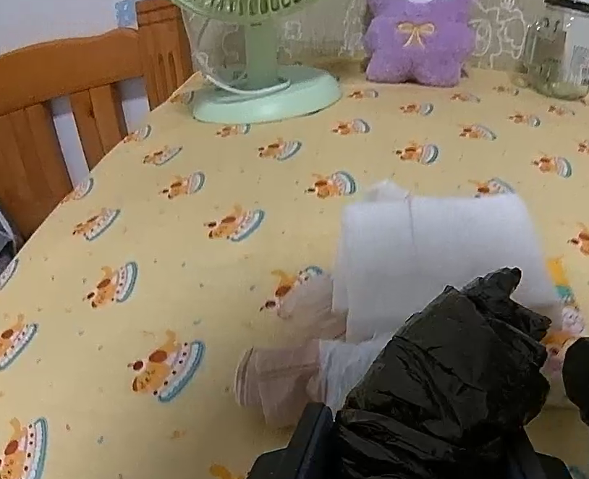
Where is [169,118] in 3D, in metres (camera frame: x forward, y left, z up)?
(0.490, 0.149, 0.140)

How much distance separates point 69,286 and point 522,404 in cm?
26.2

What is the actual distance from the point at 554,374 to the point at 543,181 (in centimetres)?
21.2

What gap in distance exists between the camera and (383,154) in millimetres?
355

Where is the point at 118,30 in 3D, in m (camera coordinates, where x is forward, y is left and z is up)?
(0.612, 0.295, 0.330)

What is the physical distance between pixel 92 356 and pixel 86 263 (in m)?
0.09

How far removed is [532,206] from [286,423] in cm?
22.5

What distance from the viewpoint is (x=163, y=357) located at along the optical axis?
202 mm

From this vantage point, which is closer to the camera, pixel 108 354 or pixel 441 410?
pixel 441 410

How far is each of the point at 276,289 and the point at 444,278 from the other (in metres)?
0.10

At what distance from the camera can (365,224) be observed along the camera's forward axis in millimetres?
189

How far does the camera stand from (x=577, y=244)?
23.6cm

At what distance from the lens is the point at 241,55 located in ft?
2.11

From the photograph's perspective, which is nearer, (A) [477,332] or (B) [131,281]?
(A) [477,332]

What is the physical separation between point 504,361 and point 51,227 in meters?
0.34

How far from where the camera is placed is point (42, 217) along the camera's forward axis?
2.708 ft

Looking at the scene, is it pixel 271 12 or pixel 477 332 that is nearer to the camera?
pixel 477 332

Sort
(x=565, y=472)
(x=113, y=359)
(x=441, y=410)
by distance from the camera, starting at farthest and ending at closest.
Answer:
(x=113, y=359)
(x=441, y=410)
(x=565, y=472)

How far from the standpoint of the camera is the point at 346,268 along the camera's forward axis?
0.18 metres

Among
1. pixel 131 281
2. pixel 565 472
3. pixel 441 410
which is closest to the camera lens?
pixel 565 472

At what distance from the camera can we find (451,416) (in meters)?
0.09

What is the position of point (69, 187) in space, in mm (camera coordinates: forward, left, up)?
(804, 452, 113)

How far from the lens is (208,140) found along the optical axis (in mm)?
418
